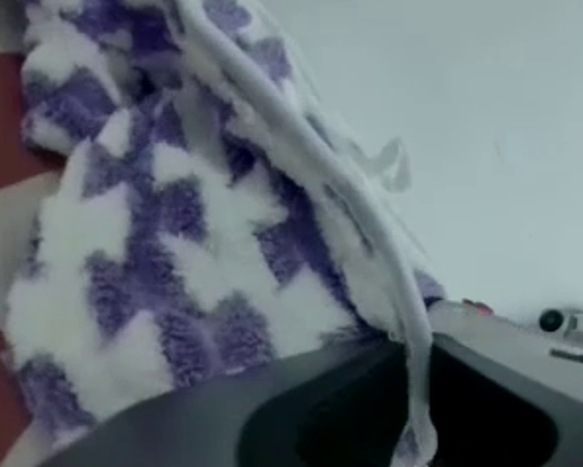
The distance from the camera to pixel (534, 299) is 46.8 centimeters.
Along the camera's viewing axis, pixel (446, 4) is 29.3 centimeters out.
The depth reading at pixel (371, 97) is 37.6 centimeters.
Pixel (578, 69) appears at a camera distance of 26.6 centimeters.
